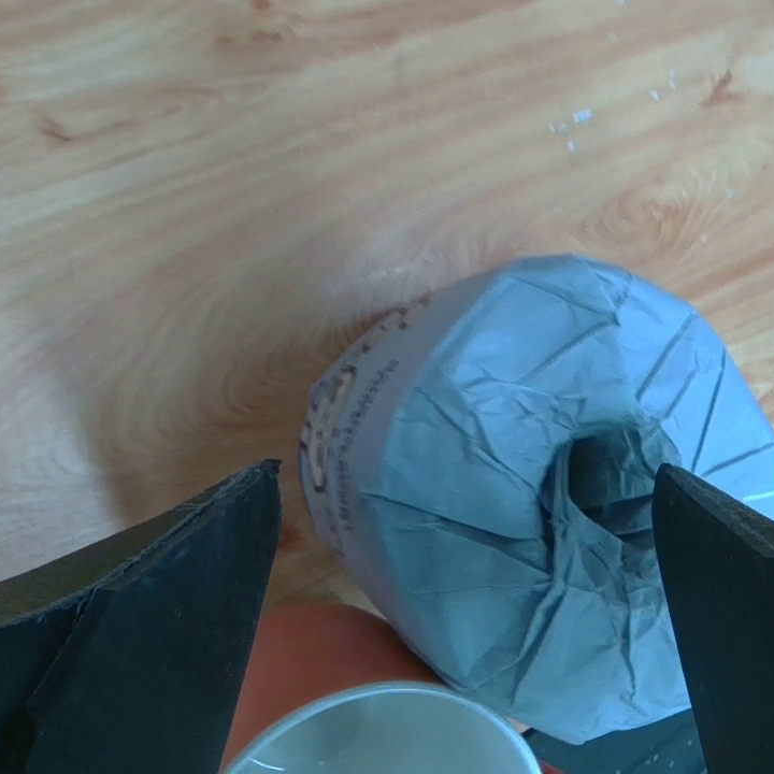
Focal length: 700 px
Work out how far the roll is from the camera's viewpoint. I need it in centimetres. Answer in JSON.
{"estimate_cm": 14.0}
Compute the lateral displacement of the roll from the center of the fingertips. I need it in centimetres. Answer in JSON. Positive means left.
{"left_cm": -0.9}
